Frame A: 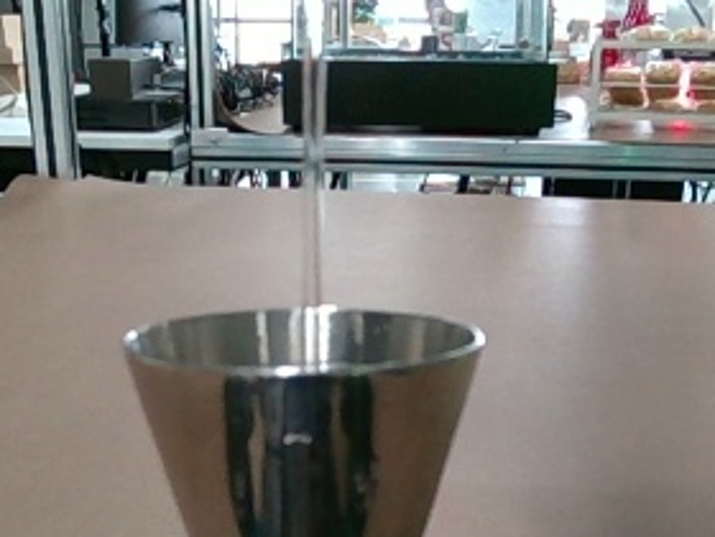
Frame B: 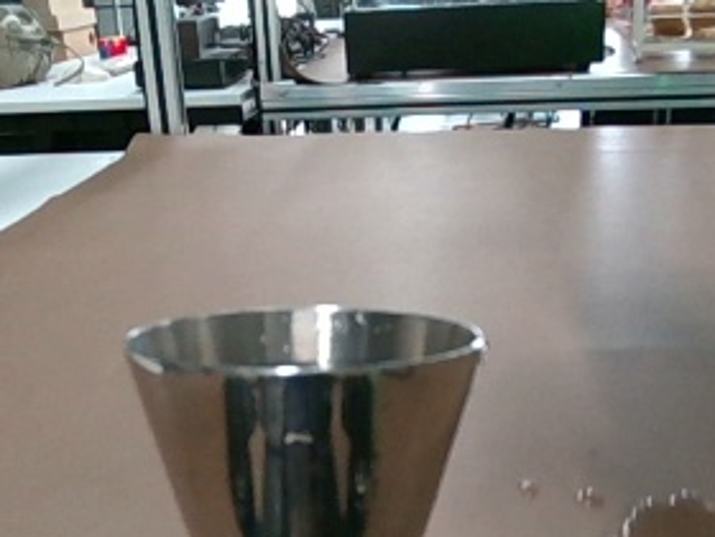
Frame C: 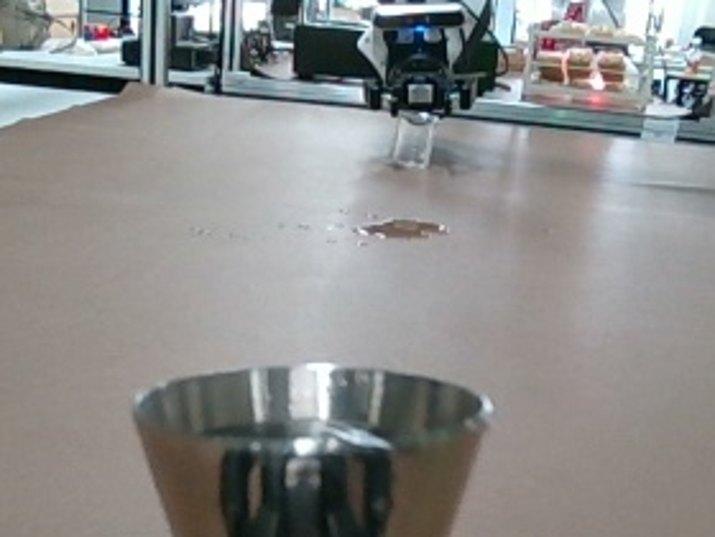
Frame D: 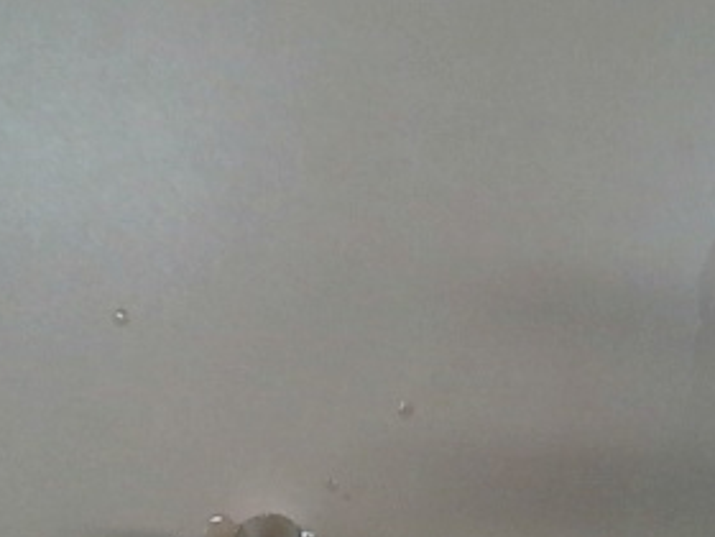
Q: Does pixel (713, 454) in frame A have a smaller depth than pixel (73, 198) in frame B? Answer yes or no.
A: yes
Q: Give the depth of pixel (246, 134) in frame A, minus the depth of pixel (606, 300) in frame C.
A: 43 in
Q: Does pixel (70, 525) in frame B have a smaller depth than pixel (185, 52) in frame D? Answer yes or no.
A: yes
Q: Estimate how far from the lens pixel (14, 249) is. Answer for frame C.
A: 26 in
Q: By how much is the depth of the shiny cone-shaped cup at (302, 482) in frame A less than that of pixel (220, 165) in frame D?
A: 17 in
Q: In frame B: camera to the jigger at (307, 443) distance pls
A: 4 in
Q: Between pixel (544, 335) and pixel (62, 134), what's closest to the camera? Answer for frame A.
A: pixel (544, 335)
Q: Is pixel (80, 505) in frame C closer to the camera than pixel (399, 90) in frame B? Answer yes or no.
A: yes
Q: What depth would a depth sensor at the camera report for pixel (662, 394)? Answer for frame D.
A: 22 in
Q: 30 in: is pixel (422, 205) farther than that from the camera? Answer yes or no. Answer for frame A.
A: yes
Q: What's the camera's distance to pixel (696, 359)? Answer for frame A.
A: 24 in
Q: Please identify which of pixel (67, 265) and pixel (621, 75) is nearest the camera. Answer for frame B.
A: pixel (67, 265)
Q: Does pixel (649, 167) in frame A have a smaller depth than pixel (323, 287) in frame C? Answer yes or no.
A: no
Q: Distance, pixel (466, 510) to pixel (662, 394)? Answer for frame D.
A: 5 in
